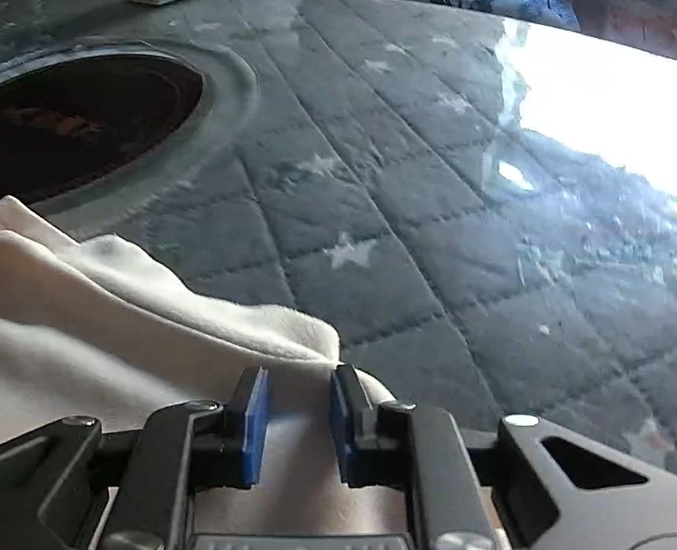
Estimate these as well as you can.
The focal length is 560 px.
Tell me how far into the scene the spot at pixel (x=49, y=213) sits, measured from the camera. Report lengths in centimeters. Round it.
27
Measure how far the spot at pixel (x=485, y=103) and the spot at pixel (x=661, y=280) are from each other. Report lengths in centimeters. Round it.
18
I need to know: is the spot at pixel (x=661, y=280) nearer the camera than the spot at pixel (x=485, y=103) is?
Yes
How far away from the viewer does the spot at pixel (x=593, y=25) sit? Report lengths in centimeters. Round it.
149
